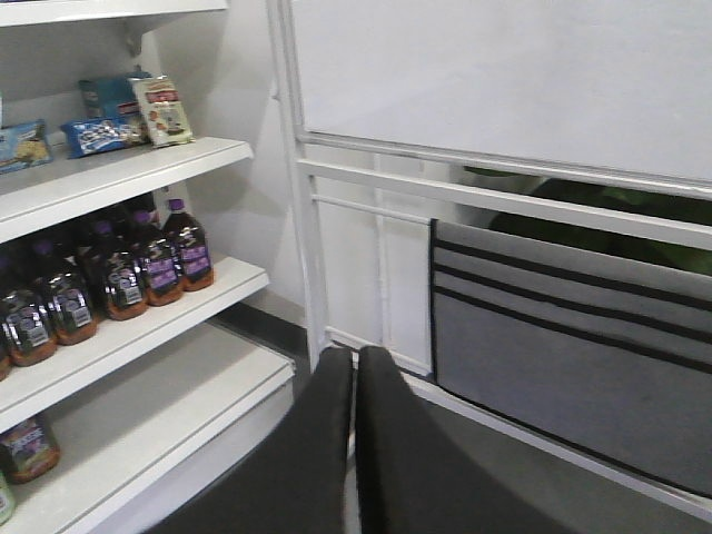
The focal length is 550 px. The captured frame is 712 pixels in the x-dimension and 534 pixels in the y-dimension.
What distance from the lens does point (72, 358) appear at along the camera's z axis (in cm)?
101.1

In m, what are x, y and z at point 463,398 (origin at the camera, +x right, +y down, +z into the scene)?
(0.170, 0.230, 0.856)

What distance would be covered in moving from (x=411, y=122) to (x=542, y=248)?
0.234 metres

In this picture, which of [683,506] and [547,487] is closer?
[683,506]

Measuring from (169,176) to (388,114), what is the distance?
0.494 m

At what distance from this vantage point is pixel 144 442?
3.838 ft

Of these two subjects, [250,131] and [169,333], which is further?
[250,131]

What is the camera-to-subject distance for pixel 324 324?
1037mm

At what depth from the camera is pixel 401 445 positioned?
0.257 feet

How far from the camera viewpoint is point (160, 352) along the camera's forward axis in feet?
4.795

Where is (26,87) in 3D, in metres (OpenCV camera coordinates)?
(-0.678, -0.340, 1.148)

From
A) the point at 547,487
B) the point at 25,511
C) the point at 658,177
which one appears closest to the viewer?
the point at 658,177

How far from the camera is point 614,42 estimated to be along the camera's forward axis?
0.552m

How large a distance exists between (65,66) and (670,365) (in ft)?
4.114

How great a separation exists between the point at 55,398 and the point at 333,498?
41.22 inches

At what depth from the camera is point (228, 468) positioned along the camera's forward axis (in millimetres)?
1302

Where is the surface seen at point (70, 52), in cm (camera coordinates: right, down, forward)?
(-61.3, -43.1, 120.2)

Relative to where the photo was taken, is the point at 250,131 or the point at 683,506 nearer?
the point at 683,506

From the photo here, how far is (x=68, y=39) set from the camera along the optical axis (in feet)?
3.912

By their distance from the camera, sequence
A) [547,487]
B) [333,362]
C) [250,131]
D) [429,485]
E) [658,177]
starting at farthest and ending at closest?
[250,131] → [547,487] → [658,177] → [333,362] → [429,485]

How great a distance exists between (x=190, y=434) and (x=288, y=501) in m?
1.230

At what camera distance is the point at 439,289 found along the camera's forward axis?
31.43 inches

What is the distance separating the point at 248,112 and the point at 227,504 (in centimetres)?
141.3
